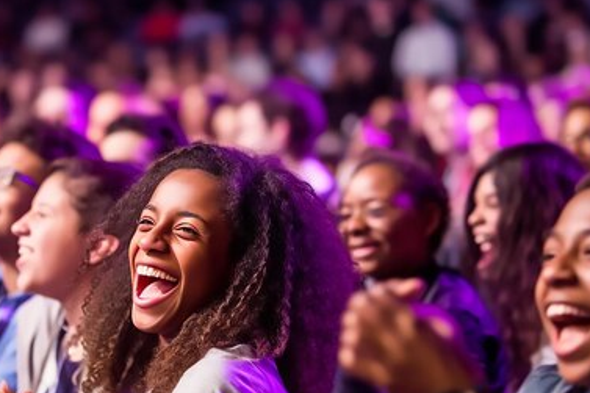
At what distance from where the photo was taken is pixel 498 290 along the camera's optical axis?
3.42 m

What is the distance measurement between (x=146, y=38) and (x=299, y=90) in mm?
6839

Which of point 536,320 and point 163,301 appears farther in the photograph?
point 536,320

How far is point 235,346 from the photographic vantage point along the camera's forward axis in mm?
2344

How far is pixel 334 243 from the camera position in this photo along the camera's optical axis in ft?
8.41

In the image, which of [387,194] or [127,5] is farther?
[127,5]

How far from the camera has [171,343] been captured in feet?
7.90

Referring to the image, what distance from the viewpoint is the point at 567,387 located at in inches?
81.8

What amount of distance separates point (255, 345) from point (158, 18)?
11.2 m

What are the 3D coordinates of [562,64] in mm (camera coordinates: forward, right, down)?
(9953, 2019, -992)

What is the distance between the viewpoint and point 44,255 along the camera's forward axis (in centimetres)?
307

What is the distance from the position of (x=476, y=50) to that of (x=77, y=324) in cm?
787

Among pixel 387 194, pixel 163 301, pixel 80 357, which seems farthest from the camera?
pixel 387 194

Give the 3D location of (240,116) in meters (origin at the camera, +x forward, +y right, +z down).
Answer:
(6.26, -0.26, -0.38)

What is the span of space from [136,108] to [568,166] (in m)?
2.81

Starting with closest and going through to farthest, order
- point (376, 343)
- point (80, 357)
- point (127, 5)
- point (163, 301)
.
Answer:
1. point (376, 343)
2. point (163, 301)
3. point (80, 357)
4. point (127, 5)

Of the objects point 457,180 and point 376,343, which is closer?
point 376,343

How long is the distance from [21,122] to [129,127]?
0.45m

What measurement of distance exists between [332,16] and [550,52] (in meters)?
2.60

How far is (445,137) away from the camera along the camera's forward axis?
698 cm

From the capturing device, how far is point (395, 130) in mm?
5650

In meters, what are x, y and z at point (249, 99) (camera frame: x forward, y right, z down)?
(6.41, -0.22, -0.48)

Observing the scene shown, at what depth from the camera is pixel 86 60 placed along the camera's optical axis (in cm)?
1216
